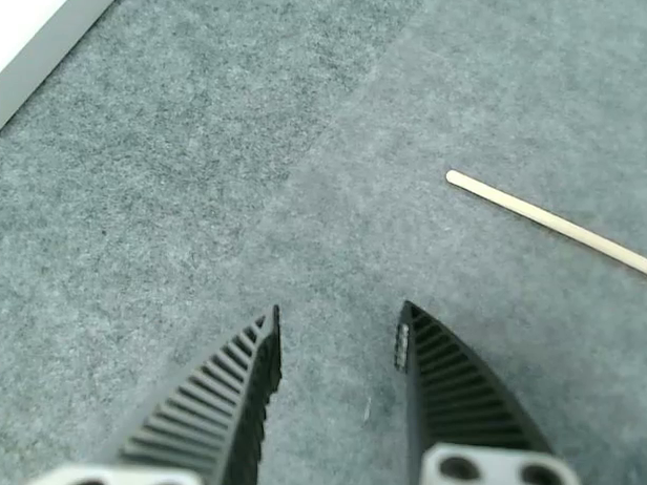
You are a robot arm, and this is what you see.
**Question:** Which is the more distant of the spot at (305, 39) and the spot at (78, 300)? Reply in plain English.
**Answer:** Probably the spot at (305, 39).

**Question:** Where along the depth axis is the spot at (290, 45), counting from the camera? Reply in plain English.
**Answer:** Its depth is about 244 millimeters.

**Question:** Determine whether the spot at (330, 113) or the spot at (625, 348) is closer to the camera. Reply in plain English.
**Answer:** The spot at (625, 348) is nearer the lens.

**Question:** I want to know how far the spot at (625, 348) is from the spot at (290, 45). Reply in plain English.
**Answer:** Somewhere around 205 millimeters.

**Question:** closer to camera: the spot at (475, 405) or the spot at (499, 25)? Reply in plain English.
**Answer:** The spot at (475, 405), it seems.

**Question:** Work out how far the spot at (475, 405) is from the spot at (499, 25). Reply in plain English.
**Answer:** Close to 216 millimeters.

